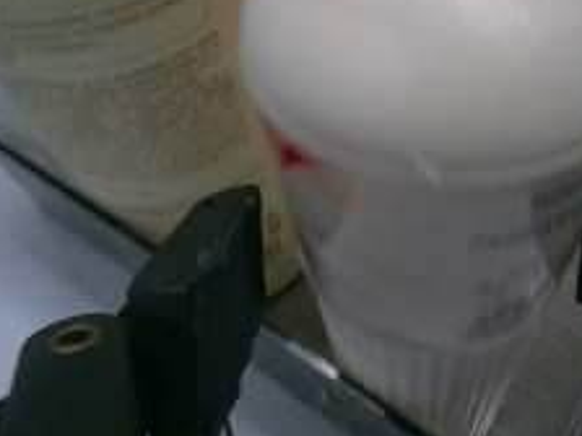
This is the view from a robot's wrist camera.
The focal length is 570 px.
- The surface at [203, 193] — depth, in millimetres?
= 171
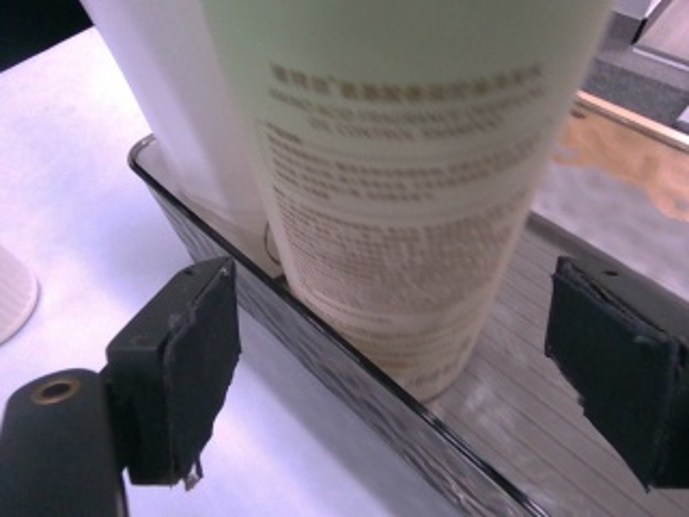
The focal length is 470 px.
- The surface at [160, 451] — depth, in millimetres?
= 69
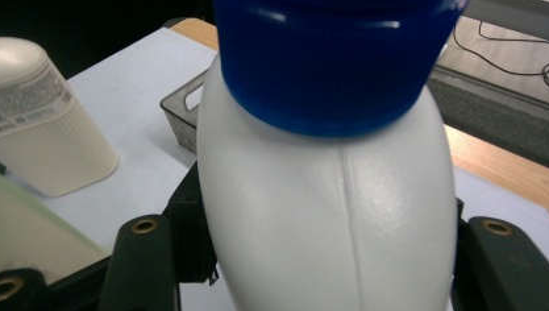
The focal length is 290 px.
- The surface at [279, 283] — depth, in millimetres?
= 60
